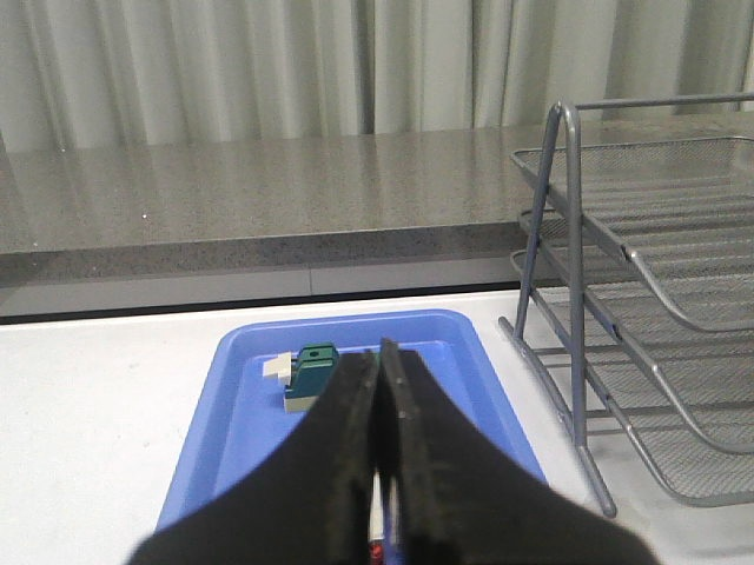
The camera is 33.8 centimetres above the table.
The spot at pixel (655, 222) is 15.6 centimetres above the table.
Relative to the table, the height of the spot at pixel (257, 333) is 2.7 centimetres.
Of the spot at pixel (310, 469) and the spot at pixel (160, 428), the spot at pixel (310, 469) is higher.
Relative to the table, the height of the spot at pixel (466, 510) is 28.8 centimetres.
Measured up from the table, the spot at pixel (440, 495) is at 28.8 centimetres.
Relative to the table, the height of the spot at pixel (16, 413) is 0.0 centimetres.
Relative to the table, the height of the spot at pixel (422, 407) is 28.1 centimetres.
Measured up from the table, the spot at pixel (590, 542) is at 28.8 centimetres.
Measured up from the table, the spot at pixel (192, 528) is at 29.0 centimetres.
